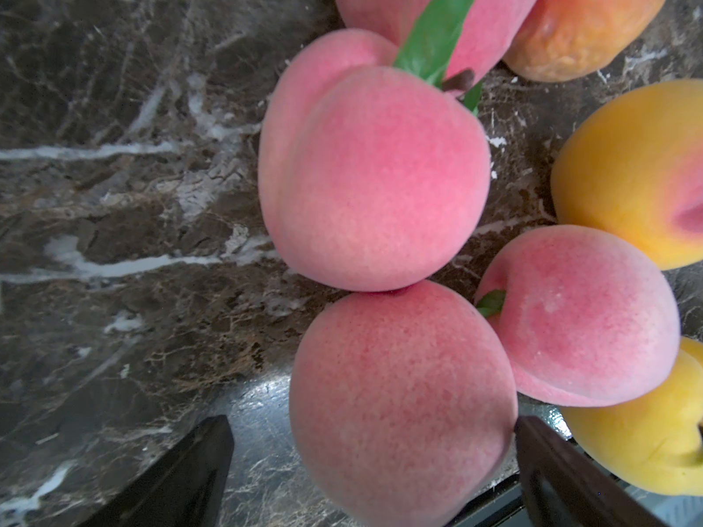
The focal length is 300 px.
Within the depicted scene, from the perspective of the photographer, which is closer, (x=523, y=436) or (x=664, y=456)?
(x=523, y=436)

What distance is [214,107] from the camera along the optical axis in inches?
4.99

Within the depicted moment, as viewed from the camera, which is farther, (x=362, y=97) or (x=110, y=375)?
(x=110, y=375)

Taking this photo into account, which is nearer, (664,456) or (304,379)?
(304,379)

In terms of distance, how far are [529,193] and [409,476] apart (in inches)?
6.25

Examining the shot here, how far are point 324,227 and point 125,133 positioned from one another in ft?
0.320

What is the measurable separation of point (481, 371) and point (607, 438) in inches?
4.35

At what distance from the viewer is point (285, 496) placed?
15.0cm

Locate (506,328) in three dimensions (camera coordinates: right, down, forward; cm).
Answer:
(6.4, 2.5, 11.7)

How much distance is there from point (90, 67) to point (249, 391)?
0.444ft

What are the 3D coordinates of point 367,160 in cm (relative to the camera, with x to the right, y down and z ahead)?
(0.4, -2.3, 7.1)

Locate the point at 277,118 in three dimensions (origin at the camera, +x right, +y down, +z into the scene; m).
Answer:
(-0.021, -0.039, 0.087)

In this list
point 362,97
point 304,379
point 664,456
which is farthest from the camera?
point 664,456

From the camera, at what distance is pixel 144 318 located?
12.8 cm

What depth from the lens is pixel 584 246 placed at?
11.1 cm

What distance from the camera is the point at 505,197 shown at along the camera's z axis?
6.55 inches

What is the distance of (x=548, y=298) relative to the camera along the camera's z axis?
0.348 feet

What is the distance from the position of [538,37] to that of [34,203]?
0.207 metres

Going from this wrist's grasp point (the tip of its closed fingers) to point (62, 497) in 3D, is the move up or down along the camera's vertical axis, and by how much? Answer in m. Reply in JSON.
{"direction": "down", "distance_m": 0.037}

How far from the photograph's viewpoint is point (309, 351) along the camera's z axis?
0.101 metres

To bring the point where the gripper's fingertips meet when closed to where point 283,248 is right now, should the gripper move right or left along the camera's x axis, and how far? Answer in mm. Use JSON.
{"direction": "left", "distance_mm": 28}

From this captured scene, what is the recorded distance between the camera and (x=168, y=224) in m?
0.127

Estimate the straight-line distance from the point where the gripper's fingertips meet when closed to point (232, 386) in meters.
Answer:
0.074

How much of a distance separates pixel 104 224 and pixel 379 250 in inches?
4.39

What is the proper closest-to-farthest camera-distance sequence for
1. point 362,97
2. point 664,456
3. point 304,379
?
point 362,97 < point 304,379 < point 664,456

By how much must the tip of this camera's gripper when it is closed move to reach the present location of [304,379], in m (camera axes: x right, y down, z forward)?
(-0.022, -0.015, 0.002)

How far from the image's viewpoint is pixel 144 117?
0.398ft
